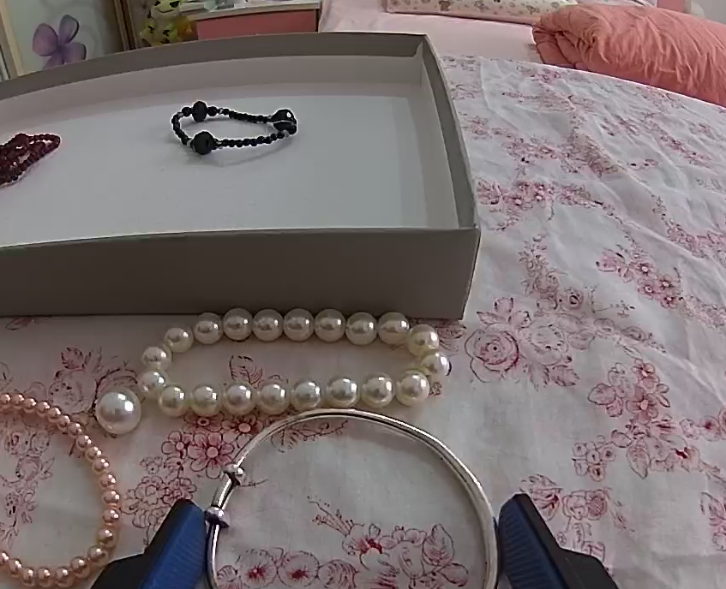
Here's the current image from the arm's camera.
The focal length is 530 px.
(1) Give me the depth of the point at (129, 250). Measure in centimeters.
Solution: About 14.3 centimeters from the camera.
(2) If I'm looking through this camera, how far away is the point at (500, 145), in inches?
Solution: It's about 10.1 inches away.
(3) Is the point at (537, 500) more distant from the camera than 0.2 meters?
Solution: no
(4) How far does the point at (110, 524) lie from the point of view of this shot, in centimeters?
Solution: Roughly 11.2 centimeters from the viewpoint.
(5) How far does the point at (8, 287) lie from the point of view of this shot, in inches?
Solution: Close to 6.1 inches.
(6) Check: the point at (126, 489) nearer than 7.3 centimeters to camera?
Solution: no
